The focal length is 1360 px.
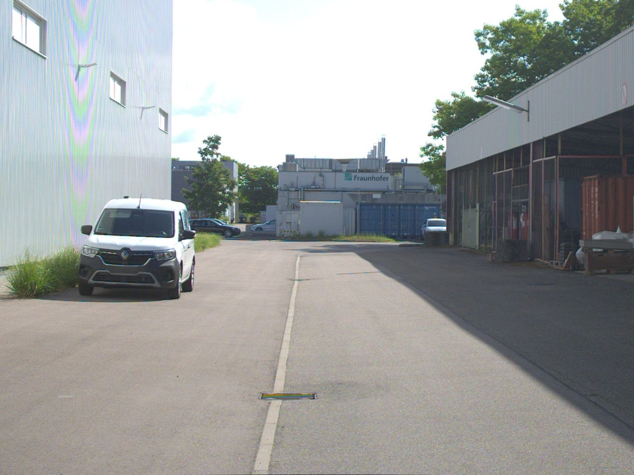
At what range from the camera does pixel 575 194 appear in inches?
1949

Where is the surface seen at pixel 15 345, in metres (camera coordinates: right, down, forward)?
(-3.43, 1.22, 15.41)

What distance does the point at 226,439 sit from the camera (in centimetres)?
972

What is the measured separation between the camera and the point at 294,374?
45.3ft

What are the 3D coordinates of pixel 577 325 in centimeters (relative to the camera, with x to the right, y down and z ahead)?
(358, 121, 1870)

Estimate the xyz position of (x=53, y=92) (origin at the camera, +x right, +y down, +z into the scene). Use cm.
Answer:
(-698, -382, 3590)

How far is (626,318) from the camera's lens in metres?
19.9

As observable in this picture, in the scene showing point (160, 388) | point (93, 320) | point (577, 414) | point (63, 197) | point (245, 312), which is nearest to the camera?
point (577, 414)

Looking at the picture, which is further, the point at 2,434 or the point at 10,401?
the point at 10,401

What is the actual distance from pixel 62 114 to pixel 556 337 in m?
23.1

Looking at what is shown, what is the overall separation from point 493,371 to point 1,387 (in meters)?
4.77

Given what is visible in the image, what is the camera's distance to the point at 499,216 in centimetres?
5738

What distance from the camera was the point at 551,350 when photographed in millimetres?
15267

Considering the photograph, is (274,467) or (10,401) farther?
(10,401)

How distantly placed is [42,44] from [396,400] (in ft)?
83.3

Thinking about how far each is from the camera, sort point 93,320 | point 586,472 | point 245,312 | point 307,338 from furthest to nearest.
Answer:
point 245,312, point 93,320, point 307,338, point 586,472

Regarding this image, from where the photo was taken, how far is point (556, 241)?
42.1m

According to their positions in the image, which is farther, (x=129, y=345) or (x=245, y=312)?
(x=245, y=312)

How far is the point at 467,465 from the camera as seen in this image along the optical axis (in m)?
8.43

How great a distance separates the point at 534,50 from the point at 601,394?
6551 cm

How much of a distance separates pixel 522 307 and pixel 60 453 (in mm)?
14370

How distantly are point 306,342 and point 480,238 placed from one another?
46.4 meters

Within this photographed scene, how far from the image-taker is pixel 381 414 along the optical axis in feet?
35.6
